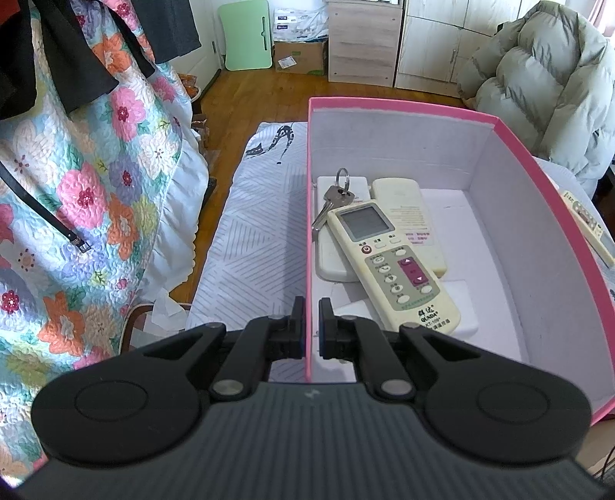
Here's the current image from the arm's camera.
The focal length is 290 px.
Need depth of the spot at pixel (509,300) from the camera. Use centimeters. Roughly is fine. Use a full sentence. Along the camera's viewing axis, the spot at pixel (509,300) is 22 centimeters out.
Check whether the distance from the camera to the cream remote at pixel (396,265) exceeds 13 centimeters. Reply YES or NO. YES
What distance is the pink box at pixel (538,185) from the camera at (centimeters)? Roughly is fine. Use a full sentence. The pink box at pixel (538,185) is at a depth of 19 centimeters.
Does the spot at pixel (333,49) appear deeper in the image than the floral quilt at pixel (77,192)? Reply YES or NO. YES
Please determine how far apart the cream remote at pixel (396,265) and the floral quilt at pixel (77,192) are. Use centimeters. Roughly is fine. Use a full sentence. The vector from the cream remote at pixel (396,265) to the floral quilt at pixel (77,192) has a length of 65 centimeters.
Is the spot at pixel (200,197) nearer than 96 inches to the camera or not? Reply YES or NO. YES
